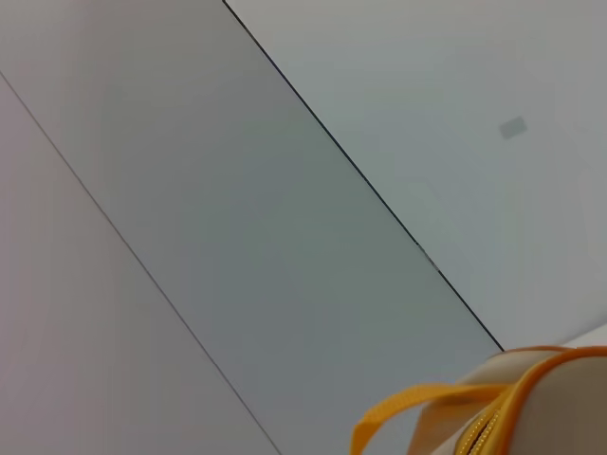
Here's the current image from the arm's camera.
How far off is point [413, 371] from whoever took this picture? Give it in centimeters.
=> About 67.0 cm
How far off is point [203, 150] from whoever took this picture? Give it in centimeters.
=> About 65.2 cm
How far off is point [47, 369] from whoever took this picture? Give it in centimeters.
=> About 43.3 cm
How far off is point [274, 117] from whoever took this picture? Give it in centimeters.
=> About 74.9 cm
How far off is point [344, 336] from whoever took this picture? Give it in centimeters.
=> About 63.2 cm
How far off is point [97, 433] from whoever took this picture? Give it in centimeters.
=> About 42.5 cm
